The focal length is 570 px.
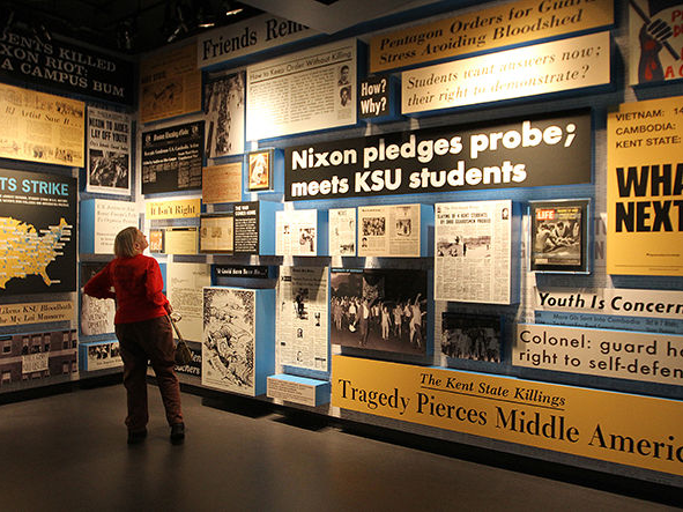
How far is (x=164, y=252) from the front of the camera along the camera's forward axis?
5.38 metres

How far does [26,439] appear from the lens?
12.4 ft

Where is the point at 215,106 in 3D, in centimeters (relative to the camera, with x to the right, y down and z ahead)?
(-114, -134, 507)

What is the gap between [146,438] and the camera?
3852mm

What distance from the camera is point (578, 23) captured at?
321 centimetres

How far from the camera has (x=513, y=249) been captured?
343cm

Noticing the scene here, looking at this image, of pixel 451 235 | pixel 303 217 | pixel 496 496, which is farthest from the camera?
pixel 303 217

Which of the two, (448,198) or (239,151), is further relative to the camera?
(239,151)

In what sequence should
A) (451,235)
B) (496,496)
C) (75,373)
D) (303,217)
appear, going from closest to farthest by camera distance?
1. (496,496)
2. (451,235)
3. (303,217)
4. (75,373)

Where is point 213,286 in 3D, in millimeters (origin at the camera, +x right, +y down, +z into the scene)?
(-1156, 271, 5059)

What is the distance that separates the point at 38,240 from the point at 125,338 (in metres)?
1.89

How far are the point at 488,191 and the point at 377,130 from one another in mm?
958

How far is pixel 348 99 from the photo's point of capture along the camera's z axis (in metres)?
4.11

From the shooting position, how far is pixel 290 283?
4494mm

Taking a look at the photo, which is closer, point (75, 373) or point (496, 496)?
point (496, 496)

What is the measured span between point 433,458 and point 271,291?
1827 mm

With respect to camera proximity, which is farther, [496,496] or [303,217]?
[303,217]

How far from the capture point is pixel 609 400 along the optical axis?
10.2 ft

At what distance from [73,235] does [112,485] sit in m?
2.88

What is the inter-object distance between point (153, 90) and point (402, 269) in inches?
131

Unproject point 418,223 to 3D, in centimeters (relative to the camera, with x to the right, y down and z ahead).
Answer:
(50, -21, 366)

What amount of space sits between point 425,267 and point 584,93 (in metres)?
1.43

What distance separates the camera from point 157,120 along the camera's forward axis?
5.54m
